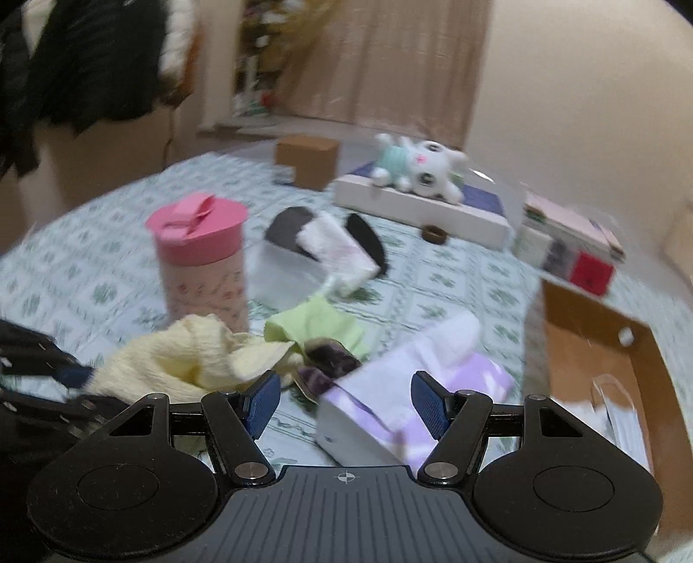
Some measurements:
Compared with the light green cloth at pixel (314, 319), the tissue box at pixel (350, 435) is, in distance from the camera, closer.
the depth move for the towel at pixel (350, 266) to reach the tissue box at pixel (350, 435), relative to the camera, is closer
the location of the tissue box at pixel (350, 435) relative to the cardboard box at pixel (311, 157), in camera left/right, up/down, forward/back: 3 inches right, 16 inches down and 19 inches back
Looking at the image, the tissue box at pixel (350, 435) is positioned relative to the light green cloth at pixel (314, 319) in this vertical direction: down.
